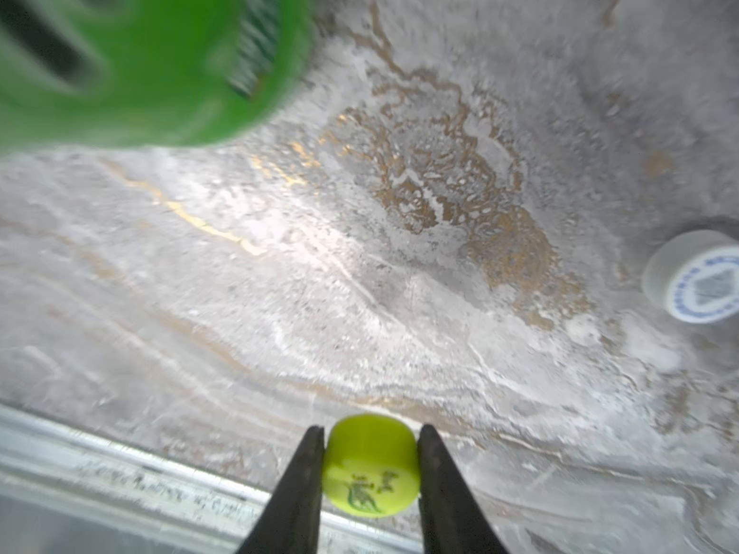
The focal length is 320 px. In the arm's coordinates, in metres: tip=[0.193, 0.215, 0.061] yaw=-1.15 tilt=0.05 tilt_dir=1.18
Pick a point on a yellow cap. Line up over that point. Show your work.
Yellow cap: at (371, 466)
Where the gripper would land: (375, 445)
Offset right in the image ≈ -0.001 m
Offset up in the image ≈ 0.008 m, ignoring height (the point only appears below the landing spot because of the viewpoint)
Image right, in the arm's axes = (cos(yaw), sin(yaw)) = (cos(-1.15), sin(-1.15)) = (0.408, -0.913)
Image up, in the arm's axes = (-sin(yaw), cos(yaw)) = (0.913, 0.408)
Move = offset right × image right + offset up × image up = -0.001 × (0.408, -0.913) + 0.008 × (0.913, 0.408) = (0.007, 0.004) m
Goal = tip + move = (0.193, 0.215) + (0.007, 0.004) = (0.200, 0.219) m
Length of the move = √(0.007² + 0.004²) = 0.008 m
Lined up before moving (within 0.02 m)? 0.008 < 0.02, so yes
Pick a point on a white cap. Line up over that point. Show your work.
White cap: at (706, 276)
Where the gripper would land: (375, 445)
Offset right in the image ≈ 0.112 m
Offset up in the image ≈ 0.037 m
Image right, in the arm's axes = (cos(yaw), sin(yaw)) = (cos(-1.15), sin(-1.15)) = (0.408, -0.913)
Image up, in the arm's axes = (-sin(yaw), cos(yaw)) = (0.913, 0.408)
Move = offset right × image right + offset up × image up = 0.112 × (0.408, -0.913) + 0.037 × (0.913, 0.408) = (0.079, -0.087) m
Goal = tip + move = (0.193, 0.215) + (0.079, -0.087) = (0.272, 0.128) m
Length of the move = √(0.079² + (-0.087)²) = 0.118 m
Lined up before moving (within 0.02 m)? 0.118 ≥ 0.02, so no
